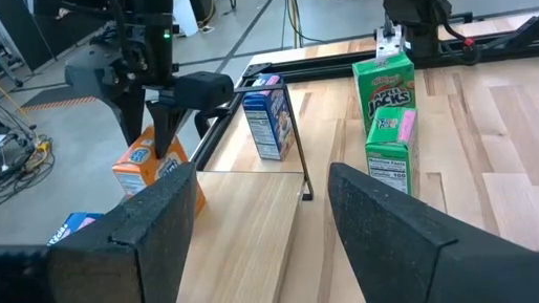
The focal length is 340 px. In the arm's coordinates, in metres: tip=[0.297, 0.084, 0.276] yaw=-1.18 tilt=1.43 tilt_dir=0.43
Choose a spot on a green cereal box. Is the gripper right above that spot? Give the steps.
Green cereal box: at (382, 73)
Where the gripper would land: below the picture
Error right in the picture ≈ 0.155 m
Error up in the picture ≈ 0.344 m
Picture right, in the arm's axes = (cos(yaw), sin(yaw)) = (cos(-1.18), sin(-1.18)) = (0.381, -0.925)
Picture up, in the arm's axes = (-sin(yaw), cos(yaw)) = (0.925, 0.381)
Move = error right · picture right + error up · picture up = 0.155 · (0.381, -0.925) + 0.344 · (0.925, 0.381) = (0.377, -0.012) m
New position = tip + move = (0.297, 0.084) + (0.377, -0.012) = (0.674, 0.072) m
Distance to move = √(0.377² + (-0.012)²) = 0.377 m
Lined up (within 0.02 m)? 0.377 ≥ 0.02, so no
